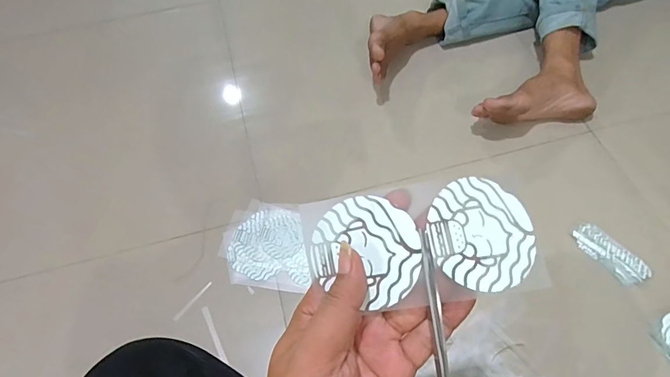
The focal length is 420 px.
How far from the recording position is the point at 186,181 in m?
0.936

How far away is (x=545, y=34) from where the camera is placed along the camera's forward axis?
77.8 cm

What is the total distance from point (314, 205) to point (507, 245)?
0.391 feet

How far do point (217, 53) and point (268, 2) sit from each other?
0.668 ft

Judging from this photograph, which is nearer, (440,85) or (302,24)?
(440,85)

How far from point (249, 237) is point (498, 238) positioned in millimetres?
478

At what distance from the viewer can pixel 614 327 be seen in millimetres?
570

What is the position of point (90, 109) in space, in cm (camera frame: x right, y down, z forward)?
(-52.0, -16.7, 88.6)

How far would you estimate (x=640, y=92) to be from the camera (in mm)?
762

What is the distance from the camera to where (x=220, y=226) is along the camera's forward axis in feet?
2.213

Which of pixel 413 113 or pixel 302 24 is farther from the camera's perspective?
pixel 302 24

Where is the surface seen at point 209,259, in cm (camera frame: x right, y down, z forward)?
(-19.3, 11.0, 64.3)

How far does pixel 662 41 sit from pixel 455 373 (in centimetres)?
78.3

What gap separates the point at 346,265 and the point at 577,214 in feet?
1.802

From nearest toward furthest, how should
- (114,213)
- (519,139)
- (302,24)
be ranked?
(519,139) < (114,213) < (302,24)

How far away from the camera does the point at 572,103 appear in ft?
2.370

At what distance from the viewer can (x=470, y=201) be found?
253 mm

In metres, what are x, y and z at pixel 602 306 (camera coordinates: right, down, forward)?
(0.376, 0.166, 0.586)

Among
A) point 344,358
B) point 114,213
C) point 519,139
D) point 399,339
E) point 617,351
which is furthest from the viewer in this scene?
point 114,213

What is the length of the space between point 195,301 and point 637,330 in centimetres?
62.0

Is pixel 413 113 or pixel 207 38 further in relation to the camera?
pixel 207 38

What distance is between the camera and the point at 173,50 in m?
0.927

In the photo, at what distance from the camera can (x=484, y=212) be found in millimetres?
252
